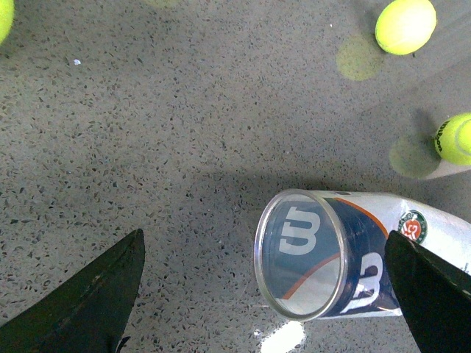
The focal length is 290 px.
<question>How far forward must the end effector still travel before its fingertips draw level with the ball at (406, 23) (m)? Number only.</question>
<answer>0.325</answer>
<question>Move the jaws to point at the ball at (406, 23): how far each way (m)? Number only. Count right and down as positive.</question>
<answer>(+0.200, -0.058)</answer>
